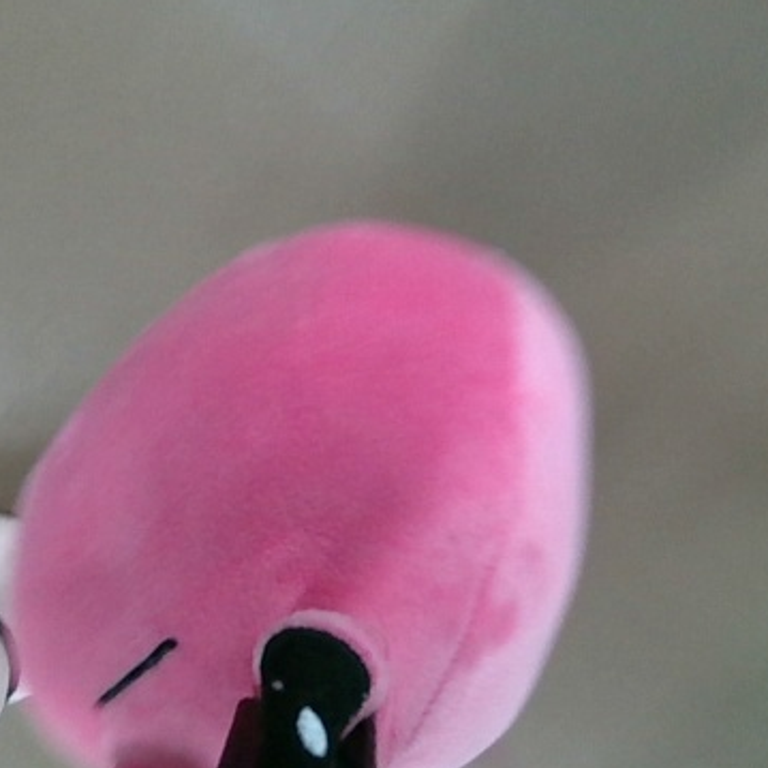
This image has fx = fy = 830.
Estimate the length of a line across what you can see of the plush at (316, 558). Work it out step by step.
Real size ≈ 13.3 cm
Endpoints: (106, 377), (509, 725)
Size in pixels = √((509 − 106)² + (725 − 377)²) = 532 px
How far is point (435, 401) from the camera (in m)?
0.18
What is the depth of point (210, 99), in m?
0.44
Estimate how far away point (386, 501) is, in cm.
17.3
